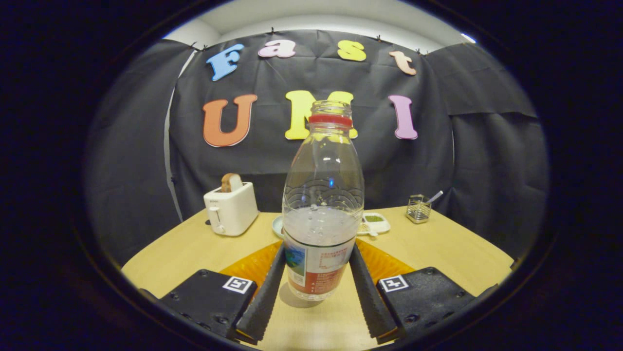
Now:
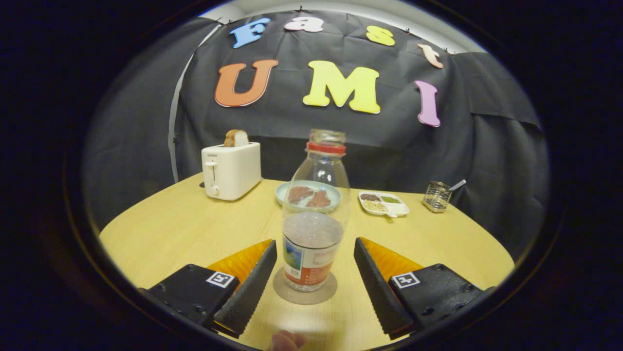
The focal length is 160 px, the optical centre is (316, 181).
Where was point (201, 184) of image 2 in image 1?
[207, 222]
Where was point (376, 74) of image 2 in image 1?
[351, 96]
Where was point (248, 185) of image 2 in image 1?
[248, 221]
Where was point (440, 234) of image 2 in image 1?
[422, 244]
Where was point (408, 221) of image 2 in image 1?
[391, 236]
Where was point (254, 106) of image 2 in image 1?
[242, 144]
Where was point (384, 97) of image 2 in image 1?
[361, 120]
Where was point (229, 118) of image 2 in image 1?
[221, 157]
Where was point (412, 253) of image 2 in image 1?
hidden
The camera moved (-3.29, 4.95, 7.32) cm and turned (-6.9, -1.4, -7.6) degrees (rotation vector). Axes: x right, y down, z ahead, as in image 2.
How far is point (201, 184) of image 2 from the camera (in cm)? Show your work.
Match in image 1: (207, 222)
Lens distortion: too large to triangulate
Depth by eye ≈ 48.7 cm
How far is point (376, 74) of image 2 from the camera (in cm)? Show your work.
Match in image 1: (351, 96)
Lens distortion: too large to triangulate
Depth by eye ≈ 55.1 cm
